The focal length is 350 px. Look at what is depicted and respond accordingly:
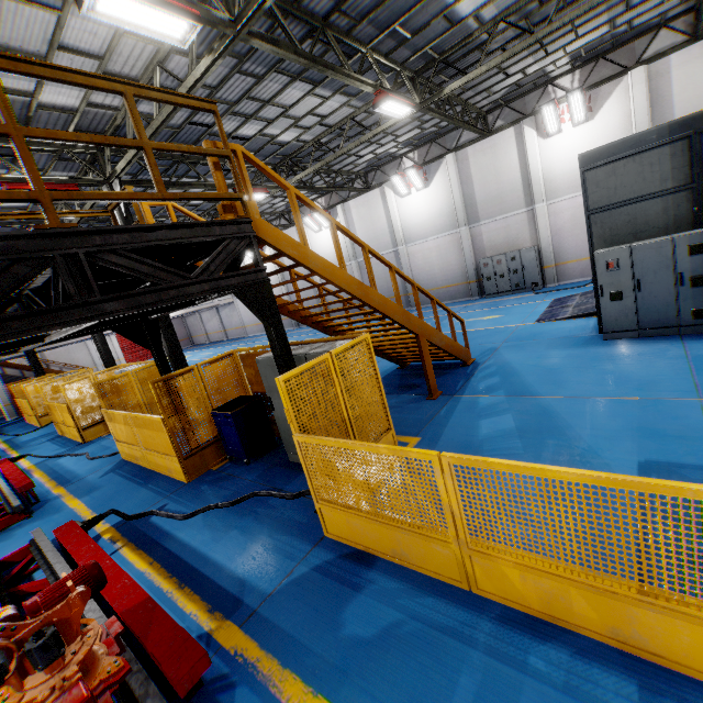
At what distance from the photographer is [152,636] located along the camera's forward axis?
10.3ft

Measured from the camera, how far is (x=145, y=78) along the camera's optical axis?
28.1 ft

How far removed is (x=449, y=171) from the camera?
19.2 m

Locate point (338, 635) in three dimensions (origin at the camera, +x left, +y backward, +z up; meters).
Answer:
(0.12, -3.34, -2.70)

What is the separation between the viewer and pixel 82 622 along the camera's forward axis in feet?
10.8

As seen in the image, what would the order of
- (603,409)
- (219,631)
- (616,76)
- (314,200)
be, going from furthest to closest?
1. (314,200)
2. (616,76)
3. (603,409)
4. (219,631)

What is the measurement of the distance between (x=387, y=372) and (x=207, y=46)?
9509 millimetres

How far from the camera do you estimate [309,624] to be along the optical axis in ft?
11.6

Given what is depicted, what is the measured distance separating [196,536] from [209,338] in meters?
38.9

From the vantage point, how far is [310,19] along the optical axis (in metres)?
8.09

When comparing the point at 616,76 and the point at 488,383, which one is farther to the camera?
the point at 616,76

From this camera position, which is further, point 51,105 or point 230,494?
point 51,105

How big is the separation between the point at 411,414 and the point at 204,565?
4.63m

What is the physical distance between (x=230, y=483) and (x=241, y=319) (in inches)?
1216

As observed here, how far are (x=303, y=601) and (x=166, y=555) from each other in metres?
2.63

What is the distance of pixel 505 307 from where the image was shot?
52.9ft

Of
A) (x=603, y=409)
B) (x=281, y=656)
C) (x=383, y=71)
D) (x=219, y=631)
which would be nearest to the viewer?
(x=281, y=656)

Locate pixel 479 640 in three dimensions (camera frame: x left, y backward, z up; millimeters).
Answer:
(-1082, -2971, -2446)

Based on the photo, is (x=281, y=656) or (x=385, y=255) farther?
(x=385, y=255)

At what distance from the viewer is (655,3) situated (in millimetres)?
11820

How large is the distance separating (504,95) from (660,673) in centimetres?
2007

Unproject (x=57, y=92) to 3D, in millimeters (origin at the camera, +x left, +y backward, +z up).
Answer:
(7092, -8484, 6244)

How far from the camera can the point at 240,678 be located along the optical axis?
320cm
